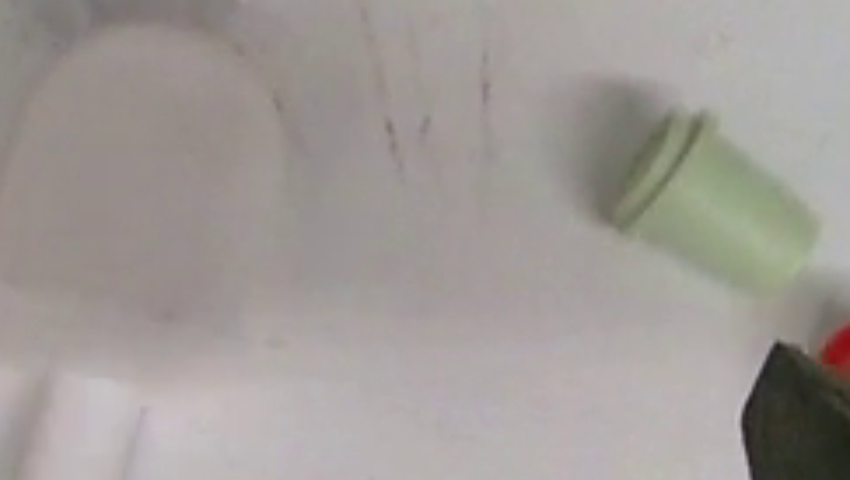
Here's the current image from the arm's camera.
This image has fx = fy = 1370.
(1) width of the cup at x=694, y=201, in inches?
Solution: 1.1 in
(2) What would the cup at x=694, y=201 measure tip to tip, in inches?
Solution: 1.8 in
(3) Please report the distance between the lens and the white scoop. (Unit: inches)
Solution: 12.1 in
